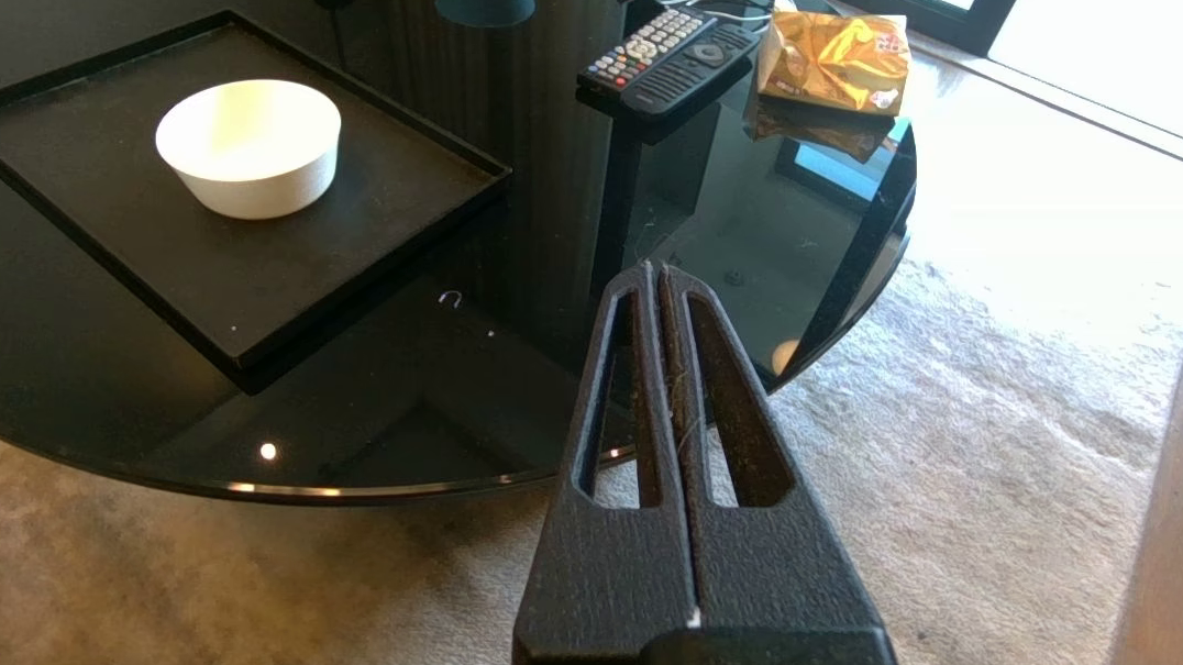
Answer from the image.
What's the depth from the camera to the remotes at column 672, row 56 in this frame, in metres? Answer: Roughly 0.694 m.
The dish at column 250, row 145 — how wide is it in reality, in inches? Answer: Roughly 4.8 in.
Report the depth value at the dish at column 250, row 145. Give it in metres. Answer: Roughly 0.554 m.
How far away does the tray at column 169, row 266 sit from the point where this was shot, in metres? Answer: Roughly 0.476 m.
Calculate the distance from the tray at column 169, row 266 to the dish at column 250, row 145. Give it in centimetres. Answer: Roughly 12.8 cm.
